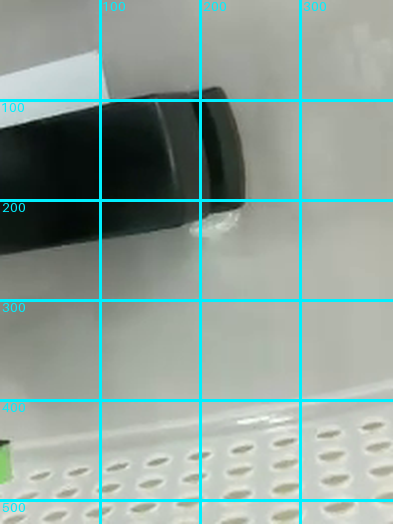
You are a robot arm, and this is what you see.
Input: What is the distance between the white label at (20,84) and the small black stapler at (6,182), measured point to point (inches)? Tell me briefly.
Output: About 2.0 inches, straight-line.
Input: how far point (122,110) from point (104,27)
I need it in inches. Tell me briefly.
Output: Approximately 2.1 inches.
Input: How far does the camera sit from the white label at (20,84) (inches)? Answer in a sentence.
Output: I'd estimate 7.7 inches.
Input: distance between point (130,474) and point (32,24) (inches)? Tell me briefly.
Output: Estimated: 5.1 inches.
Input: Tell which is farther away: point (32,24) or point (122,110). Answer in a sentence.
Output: It's point (32,24).
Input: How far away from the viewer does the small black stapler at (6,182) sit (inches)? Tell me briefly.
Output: Looks like 6.2 inches.
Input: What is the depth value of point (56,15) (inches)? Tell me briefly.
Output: Roughly 7.5 inches.
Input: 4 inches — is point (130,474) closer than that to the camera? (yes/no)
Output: no
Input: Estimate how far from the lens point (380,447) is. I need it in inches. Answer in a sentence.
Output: It's roughly 7.1 inches from the lens.
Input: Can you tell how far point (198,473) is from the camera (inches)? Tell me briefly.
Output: 7.5 inches, roughly.
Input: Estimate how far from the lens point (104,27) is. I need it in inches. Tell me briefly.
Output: Roughly 7.5 inches from the viewpoint.
